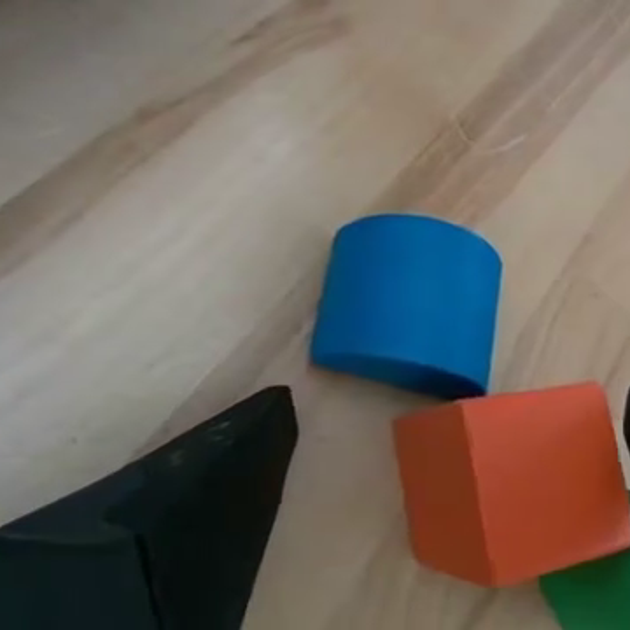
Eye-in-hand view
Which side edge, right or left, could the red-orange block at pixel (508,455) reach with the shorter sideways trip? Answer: right
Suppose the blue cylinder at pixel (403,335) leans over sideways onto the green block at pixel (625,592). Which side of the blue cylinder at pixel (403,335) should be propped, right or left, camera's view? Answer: right
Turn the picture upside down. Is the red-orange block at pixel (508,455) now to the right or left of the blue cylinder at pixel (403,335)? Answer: left
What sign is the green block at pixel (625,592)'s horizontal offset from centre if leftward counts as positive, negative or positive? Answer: negative
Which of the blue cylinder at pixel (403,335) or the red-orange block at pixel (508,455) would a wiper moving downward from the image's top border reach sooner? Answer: the blue cylinder
